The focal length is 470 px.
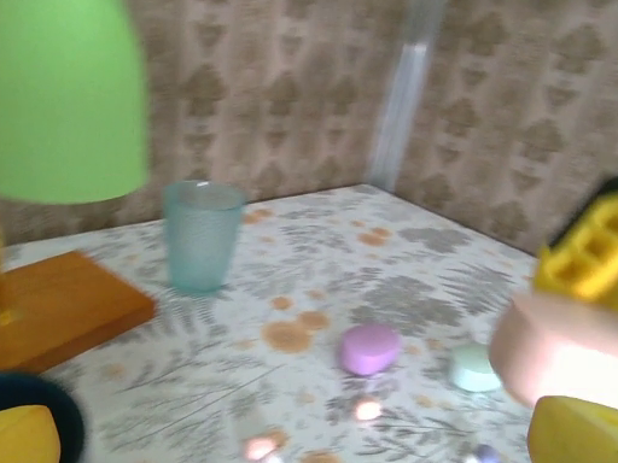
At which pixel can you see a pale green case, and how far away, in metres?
(474, 368), 0.402 metres

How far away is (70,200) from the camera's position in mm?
205

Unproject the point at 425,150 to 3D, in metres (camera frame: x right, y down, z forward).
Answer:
(0.216, -0.151, 0.897)

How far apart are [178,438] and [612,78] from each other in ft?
2.390

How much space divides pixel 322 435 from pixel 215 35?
18.87 inches

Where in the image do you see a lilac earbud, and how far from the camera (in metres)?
(481, 458), 0.326 metres

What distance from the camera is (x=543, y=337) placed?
133 mm

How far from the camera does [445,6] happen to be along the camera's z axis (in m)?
0.826

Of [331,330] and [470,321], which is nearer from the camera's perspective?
[331,330]

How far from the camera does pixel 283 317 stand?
0.457 m

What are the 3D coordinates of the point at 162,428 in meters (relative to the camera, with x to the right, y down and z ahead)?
(-0.100, 0.134, 0.307)

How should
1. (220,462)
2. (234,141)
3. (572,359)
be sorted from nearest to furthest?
(572,359)
(220,462)
(234,141)

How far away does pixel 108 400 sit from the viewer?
0.319 metres

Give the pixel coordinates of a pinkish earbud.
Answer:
(258, 449)

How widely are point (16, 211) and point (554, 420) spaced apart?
1.771 ft

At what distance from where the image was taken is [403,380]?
40.5cm

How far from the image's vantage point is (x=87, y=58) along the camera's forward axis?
0.191m

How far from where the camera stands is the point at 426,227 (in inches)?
30.26

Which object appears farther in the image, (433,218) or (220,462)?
(433,218)

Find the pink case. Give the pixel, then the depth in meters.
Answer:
[569,352], 0.129 meters

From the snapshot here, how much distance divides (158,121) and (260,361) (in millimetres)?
335

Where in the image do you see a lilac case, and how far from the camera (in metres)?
(369, 347), 0.397 metres
